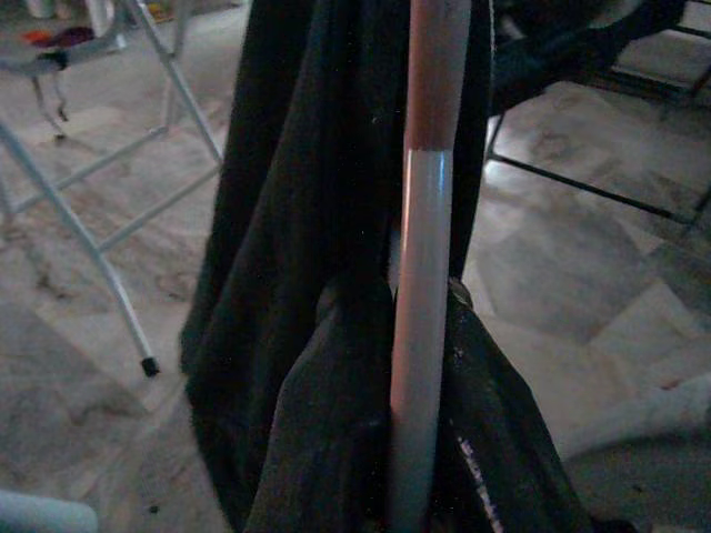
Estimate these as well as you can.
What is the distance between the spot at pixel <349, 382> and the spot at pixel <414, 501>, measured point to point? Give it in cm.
1.7 cm.
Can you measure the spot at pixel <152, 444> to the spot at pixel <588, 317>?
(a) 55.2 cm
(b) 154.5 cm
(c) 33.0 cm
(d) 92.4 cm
d
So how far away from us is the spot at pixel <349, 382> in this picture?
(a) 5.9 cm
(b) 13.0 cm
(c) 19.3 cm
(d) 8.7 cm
a
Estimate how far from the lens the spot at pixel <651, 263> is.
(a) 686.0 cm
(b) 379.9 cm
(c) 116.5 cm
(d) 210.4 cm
c
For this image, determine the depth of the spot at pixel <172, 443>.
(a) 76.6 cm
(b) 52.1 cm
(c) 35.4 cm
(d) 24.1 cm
a
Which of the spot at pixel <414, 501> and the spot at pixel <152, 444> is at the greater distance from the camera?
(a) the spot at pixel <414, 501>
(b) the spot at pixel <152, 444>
b
